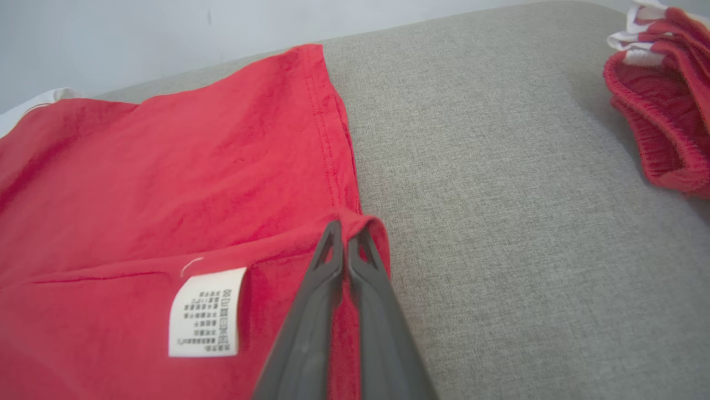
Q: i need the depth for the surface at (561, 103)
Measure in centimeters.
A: 18.1 centimeters or so.
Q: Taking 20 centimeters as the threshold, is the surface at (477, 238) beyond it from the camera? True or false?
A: False.
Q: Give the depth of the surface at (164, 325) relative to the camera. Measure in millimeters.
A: Around 134 millimeters.
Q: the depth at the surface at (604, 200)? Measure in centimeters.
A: The camera is 14.2 centimeters from the surface at (604, 200).
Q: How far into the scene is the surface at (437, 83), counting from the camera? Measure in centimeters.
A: The camera is 20.6 centimeters from the surface at (437, 83).
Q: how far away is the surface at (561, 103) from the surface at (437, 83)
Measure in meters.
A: ~0.086 meters
